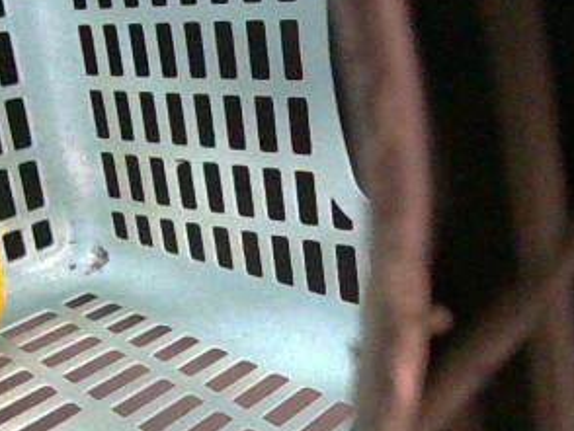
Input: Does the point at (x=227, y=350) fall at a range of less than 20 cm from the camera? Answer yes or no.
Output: No
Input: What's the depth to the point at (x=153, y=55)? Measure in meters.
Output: 0.311 m from the camera.
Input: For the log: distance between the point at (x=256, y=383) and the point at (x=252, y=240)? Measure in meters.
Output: 0.061 m or so.
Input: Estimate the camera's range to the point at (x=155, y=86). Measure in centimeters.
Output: The point at (x=155, y=86) sits about 31.7 cm away.
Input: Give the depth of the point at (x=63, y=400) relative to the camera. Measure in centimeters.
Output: It's 28.5 cm away.
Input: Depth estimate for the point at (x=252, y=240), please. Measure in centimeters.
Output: 31.8 cm or so.
